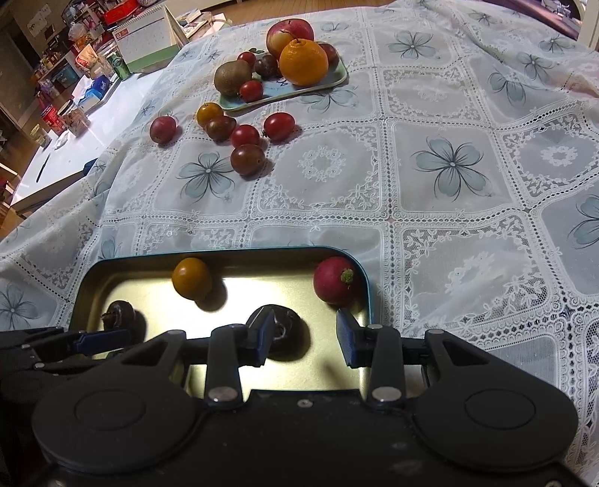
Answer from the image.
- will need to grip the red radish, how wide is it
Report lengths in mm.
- 36 mm
